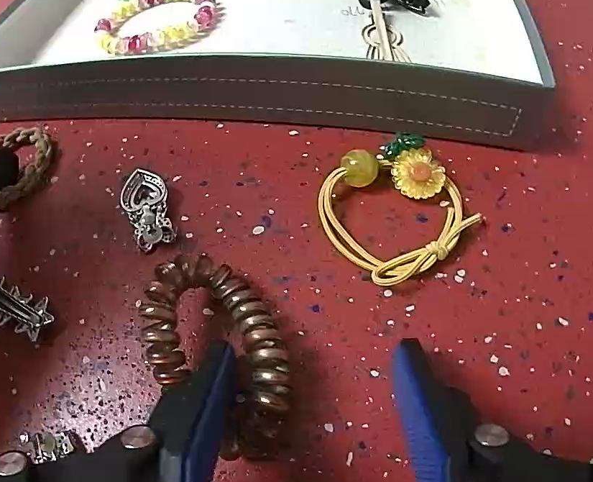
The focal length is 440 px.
[INFO] camera range to the silver heart-shaped pendant (centimeters): 15.4
[INFO] depth reading for the spot at (66,473) (centimeters): 6.9
[INFO] farther object (the spot at (272,131) | the spot at (14,303)): spot at (272,131)
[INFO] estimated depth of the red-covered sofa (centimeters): not in the image
[INFO] sunflower in view: yes
